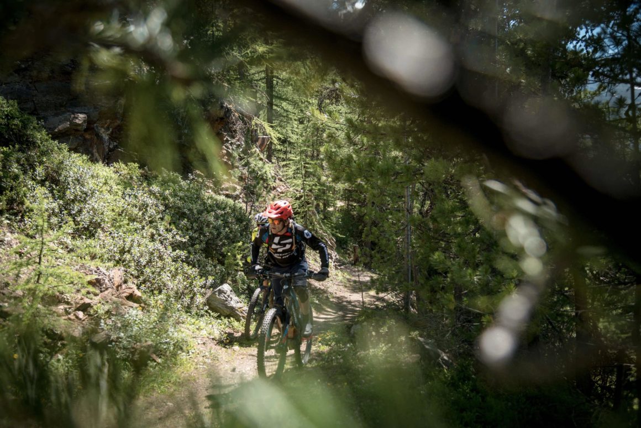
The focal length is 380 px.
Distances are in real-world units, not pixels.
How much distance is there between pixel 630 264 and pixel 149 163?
2.88 meters

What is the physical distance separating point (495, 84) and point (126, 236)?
7.75m

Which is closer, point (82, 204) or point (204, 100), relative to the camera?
point (204, 100)

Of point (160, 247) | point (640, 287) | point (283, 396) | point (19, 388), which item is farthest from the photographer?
point (160, 247)

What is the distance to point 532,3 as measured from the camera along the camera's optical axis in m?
5.04

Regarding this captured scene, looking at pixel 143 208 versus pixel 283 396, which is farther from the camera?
pixel 143 208

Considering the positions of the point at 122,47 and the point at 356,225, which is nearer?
the point at 122,47

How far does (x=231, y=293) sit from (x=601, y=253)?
23.7 ft

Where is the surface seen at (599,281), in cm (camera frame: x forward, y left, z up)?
(451, -330, -80)

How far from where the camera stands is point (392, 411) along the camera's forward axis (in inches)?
194

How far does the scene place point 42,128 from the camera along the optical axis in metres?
8.85

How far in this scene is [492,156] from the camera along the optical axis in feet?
7.30

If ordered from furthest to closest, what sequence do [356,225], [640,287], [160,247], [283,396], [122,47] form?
[356,225]
[160,247]
[283,396]
[640,287]
[122,47]

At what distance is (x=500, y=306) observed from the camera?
4.32m

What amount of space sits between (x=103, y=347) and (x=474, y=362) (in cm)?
578

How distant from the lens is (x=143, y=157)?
7.46 feet

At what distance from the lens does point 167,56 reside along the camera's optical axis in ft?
6.57

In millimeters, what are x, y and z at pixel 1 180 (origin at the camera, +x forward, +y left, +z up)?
(7125, 5949, 624)

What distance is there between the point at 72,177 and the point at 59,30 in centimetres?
778

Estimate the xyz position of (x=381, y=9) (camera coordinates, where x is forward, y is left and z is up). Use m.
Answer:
(2.26, -0.36, 1.21)

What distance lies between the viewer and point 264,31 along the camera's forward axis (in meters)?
1.99

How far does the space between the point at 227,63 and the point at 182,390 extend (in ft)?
15.1

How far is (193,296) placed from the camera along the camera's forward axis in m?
8.12
